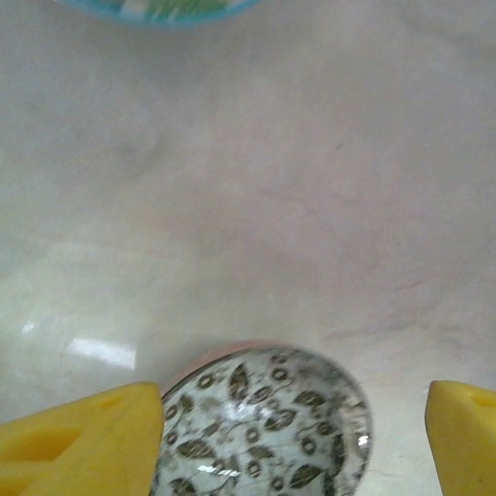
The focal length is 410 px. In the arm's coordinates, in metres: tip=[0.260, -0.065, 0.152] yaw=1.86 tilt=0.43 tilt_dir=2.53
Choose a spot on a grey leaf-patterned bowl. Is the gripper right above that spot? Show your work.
Grey leaf-patterned bowl: pixel (260, 424)
Where the gripper would land: (206, 271)
Error right in the image ≈ 0.027 m
Error up in the image ≈ -0.096 m
Image right, in the arm's axes = (cos(yaw), sin(yaw)) = (cos(1.86), sin(1.86)) = (-0.285, 0.958)
Image up, in the arm's axes = (-sin(yaw), cos(yaw)) = (-0.958, -0.285)
Move = error right × image right + error up × image up = 0.027 × (-0.285, 0.958) + (-0.096) × (-0.958, -0.285) = (0.084, 0.053) m
Target = tip + move = (0.260, -0.065) + (0.084, 0.053) = (0.344, -0.012) m
Length of the move = √(0.084² + 0.053²) = 0.099 m
Lined up (within 0.02 m)? 0.099 ≥ 0.02, so no
